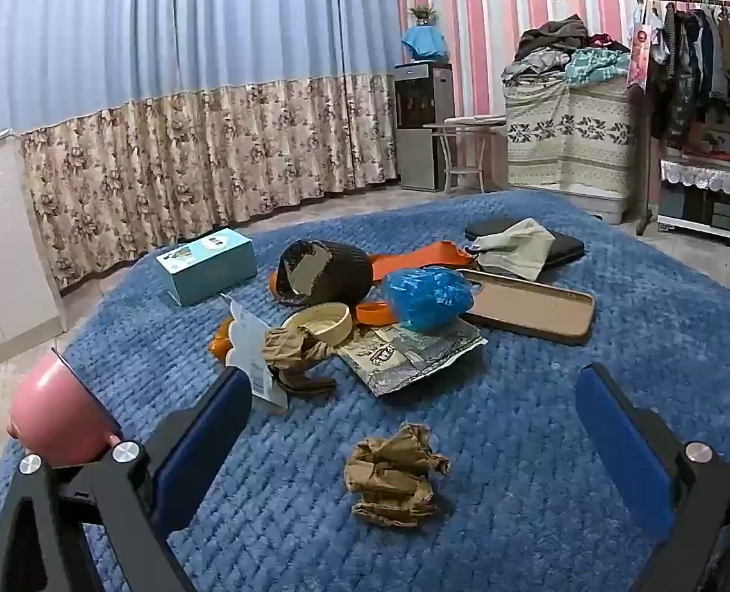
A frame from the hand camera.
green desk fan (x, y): no green desk fan visible
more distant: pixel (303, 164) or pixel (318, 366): pixel (303, 164)
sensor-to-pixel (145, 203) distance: 212.1cm
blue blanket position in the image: (540, 396)
